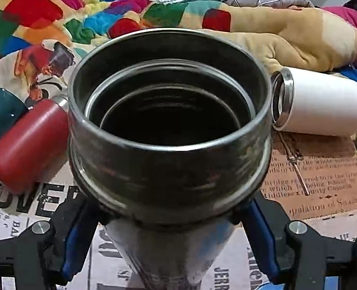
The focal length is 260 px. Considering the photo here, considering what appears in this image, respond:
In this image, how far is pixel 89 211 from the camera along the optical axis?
0.297 ft

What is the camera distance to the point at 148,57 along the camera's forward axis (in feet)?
0.34

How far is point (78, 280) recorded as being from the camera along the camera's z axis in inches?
8.06

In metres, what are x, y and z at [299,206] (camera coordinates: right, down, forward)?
(0.139, 0.075, 0.268)

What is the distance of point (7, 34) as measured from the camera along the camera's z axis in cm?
50.0

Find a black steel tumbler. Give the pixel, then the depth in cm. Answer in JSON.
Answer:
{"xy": [170, 128], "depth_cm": 12.6}

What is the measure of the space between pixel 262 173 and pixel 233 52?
4.7 centimetres

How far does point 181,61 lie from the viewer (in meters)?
0.10

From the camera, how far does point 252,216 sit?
3.50 inches

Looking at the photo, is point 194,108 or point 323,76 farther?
point 323,76

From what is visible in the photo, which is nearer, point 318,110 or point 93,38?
point 318,110

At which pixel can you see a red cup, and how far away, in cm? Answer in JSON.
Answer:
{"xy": [20, 153], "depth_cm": 22.7}

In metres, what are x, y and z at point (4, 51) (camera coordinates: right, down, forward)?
(-0.439, -0.223, 0.501)

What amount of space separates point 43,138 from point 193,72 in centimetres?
20.9

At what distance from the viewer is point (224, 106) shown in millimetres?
107

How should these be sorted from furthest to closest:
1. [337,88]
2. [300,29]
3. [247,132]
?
1. [300,29]
2. [337,88]
3. [247,132]

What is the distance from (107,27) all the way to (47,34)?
0.20m

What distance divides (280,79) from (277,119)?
5.1 cm

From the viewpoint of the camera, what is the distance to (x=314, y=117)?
0.28m
